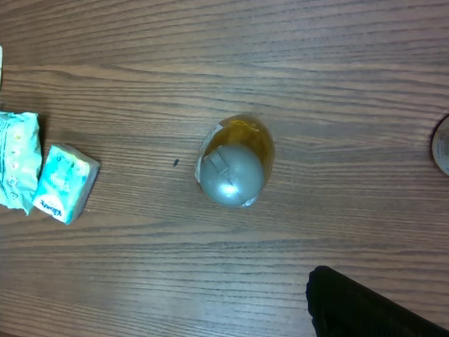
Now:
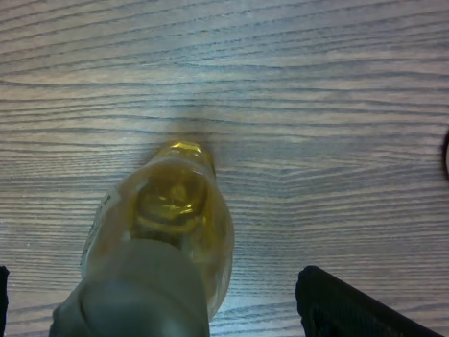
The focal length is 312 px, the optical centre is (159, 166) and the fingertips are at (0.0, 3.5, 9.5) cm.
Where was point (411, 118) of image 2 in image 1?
[409, 113]
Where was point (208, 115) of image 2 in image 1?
[261, 101]
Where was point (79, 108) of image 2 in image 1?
[171, 89]
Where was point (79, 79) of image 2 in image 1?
[173, 69]
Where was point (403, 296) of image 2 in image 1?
[391, 242]
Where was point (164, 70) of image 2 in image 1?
[233, 67]
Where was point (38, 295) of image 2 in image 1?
[126, 218]
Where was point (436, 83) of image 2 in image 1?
[430, 89]
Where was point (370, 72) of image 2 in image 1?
[382, 78]
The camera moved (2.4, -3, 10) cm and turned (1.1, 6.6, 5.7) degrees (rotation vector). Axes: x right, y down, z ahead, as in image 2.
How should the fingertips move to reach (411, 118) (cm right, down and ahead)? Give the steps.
Same point in image 1: (409, 113)
Lens distortion: small
Without the rotation = (409, 113) rotated by (-1.1, -6.6, -5.7) degrees = (349, 102)
Parallax in x = 349 − 411 = -62 px
Pixels from centre = 349 − 159 = 190 px
Depth = (focal length × move right − pixels from centre × move ahead) / parallax = (312 × 2.4 − 190 × 10) / (-62) = (748.8 − 1900) / (-62) = -1151.2 / (-62) = 18.6 cm
Right of the camera ≈ 15.2 cm
Down from the camera ≈ -2.9 cm
From the fingertips = (right, down, depth) − fingertips = (15.2, -2.9, 18.6) − (0.0, 3.5, 9.5) = (15.2, -6.4, 9.1) cm
If I closed now, would that point be between the fingertips? no
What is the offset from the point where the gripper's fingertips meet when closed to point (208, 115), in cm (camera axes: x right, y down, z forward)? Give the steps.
Same point in image 1: (261, 101)
Lens distortion: small
Without the rotation = (261, 101) rotated by (-1.1, -6.6, -5.7) degrees = (216, 101)
Parallax in y = 101 − 115 = -14 px
Pixels from centre = 101 − 166 = -65 px
Depth = (focal length × move down − pixels from centre × move ahead) / parallax = (312 × (-3) − (-65) × 10) / (-14) = (-936 − (-650)) / (-14) = -286 / (-14) = 20.4 cm
Right of the camera = (x − centre x) × depth / focal length = (208 − 159) × 20.4 / 312 = 3.2 cm
Down from the camera = (y − centre y) × depth / focal length = (115 − 166) × 20.4 / 312 = -3.3 cm
From the fingertips = (right, down, depth) − fingertips = (3.2, -3.3, 20.4) − (0.0, 3.5, 9.5) = (3.2, -6.8, 10.9) cm
If I closed now, would that point be between the fingertips? no
